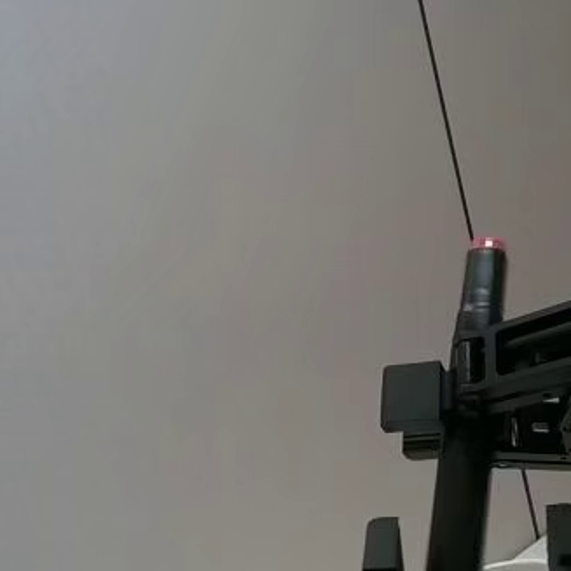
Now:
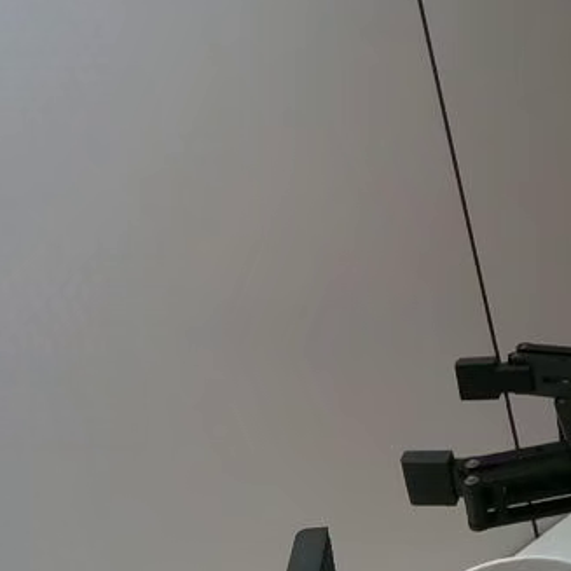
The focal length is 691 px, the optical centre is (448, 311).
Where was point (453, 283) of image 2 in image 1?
[452, 285]
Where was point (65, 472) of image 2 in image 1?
[65, 473]
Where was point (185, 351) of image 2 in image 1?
[186, 353]
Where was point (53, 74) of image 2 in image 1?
[54, 76]
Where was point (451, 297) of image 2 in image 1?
[450, 299]
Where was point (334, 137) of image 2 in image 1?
[334, 138]
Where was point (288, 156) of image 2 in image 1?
[289, 158]
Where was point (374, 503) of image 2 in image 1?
[373, 504]
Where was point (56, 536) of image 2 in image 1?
[57, 537]
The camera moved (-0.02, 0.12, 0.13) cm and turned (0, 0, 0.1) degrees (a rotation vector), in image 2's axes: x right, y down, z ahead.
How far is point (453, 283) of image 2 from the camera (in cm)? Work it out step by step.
In image 1: (452, 285)
Lens distortion: small
With the camera's turn undone = (452, 285) rotated by (0, 0, -0.1) degrees = (452, 285)
Parallax in y = 285 - 283 = 2 px, too small to triangulate
Depth by eye: about 51.8 cm
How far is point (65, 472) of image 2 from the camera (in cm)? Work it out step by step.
In image 1: (65, 473)
Lens distortion: small
With the camera's turn undone = (65, 473) rotated by (0, 0, -0.1) degrees = (65, 474)
Parallax in y = 474 - 472 = 2 px, too small to triangulate
Depth by eye: about 33.9 cm
